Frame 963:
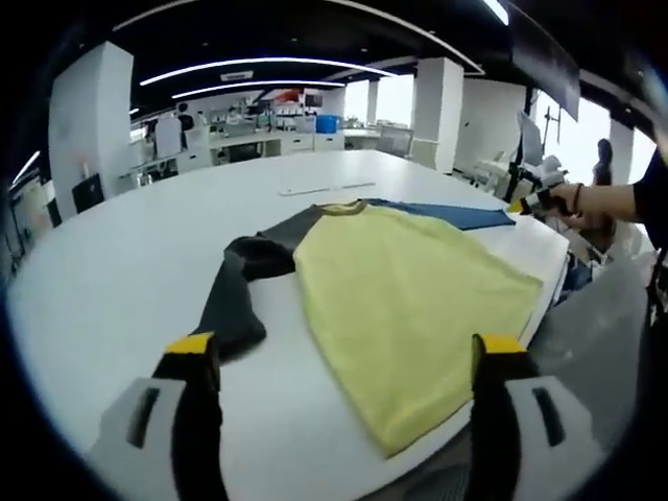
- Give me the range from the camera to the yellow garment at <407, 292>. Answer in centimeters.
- Roughly 27.3 cm.
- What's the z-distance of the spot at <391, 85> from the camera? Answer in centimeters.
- Roughly 508.5 cm.
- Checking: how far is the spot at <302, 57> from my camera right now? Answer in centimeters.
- Roughly 373.2 cm.
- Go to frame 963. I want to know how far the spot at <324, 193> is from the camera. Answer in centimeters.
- Roughly 57.6 cm.
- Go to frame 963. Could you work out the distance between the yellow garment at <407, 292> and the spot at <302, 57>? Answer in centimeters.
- Roughly 575.9 cm.
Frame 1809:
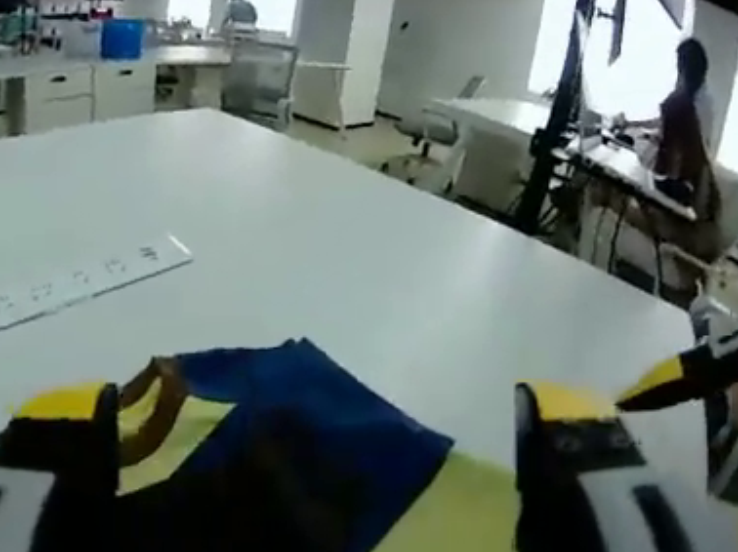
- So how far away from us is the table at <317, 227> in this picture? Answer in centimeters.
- Roughly 52.9 cm.
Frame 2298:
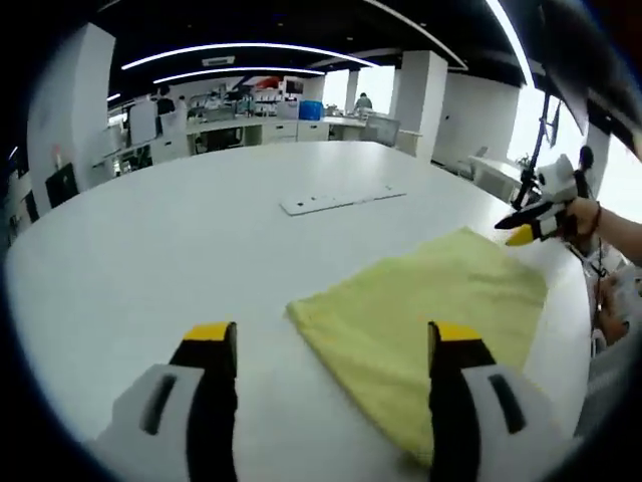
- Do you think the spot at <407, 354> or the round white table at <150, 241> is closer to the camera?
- The spot at <407, 354>.
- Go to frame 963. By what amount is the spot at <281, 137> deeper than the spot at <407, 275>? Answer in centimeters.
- Roughly 189.2 cm.
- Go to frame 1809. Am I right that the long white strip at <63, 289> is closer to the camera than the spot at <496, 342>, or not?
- Yes.
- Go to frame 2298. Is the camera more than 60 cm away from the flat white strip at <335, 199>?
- No.
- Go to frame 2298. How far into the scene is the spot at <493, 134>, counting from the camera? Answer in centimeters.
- Roughly 326.8 cm.
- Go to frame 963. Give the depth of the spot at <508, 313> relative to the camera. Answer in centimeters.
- Roughly 23.1 cm.
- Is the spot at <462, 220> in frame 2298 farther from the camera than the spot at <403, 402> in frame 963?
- Yes.
